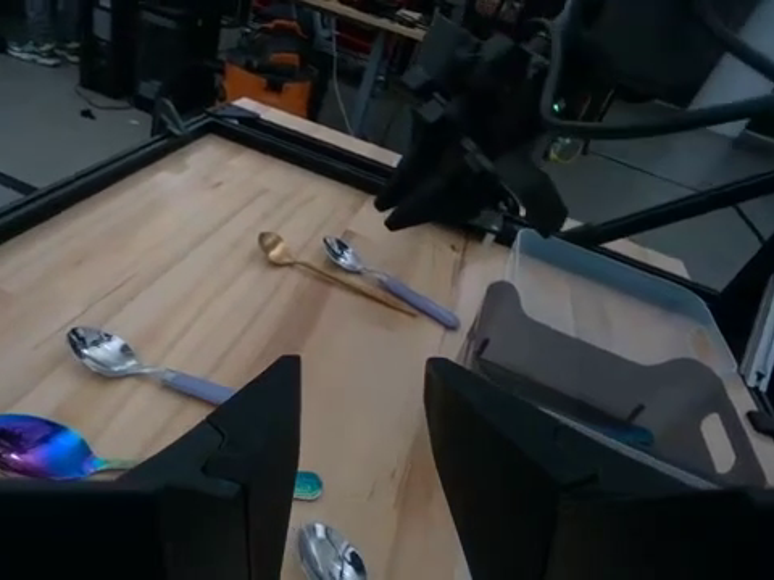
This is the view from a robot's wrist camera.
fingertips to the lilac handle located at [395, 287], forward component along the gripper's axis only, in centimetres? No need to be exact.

around 42 cm

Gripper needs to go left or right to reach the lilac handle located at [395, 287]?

right

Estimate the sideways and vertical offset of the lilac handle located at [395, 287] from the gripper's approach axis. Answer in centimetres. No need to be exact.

right 6 cm / down 12 cm

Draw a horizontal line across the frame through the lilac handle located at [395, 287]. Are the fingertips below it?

yes

